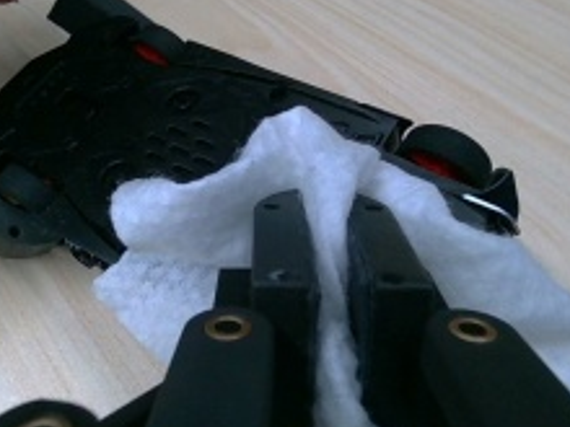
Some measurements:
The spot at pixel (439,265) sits 0.100 meters from the camera.
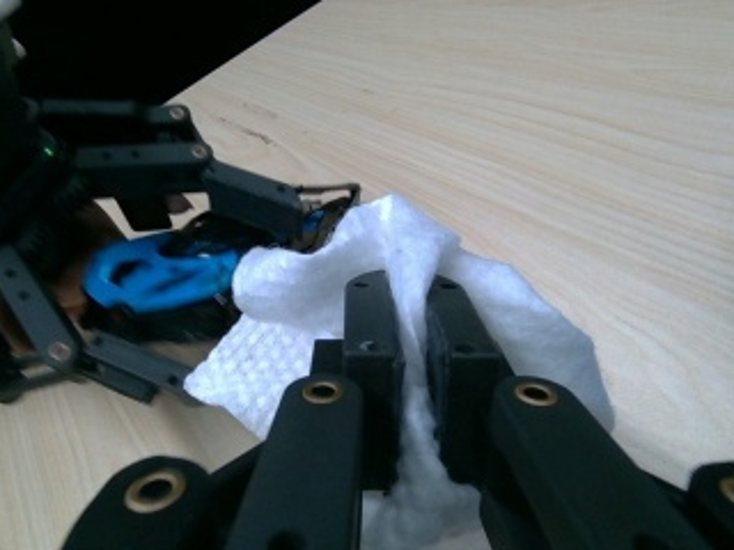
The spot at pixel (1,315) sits 0.161 meters from the camera.
